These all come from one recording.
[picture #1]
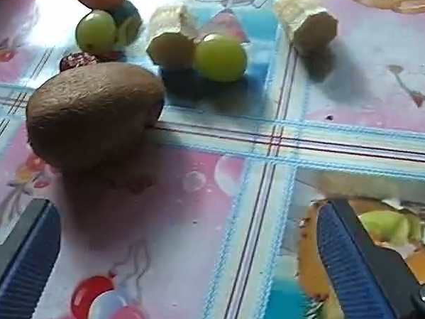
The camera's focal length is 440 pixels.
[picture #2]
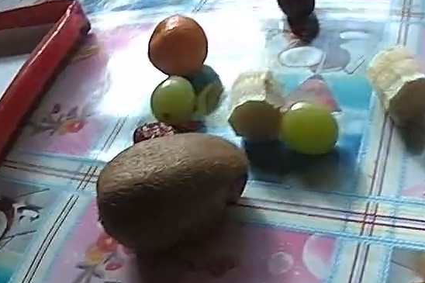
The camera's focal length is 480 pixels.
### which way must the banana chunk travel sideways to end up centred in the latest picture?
left

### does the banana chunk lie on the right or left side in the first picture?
right

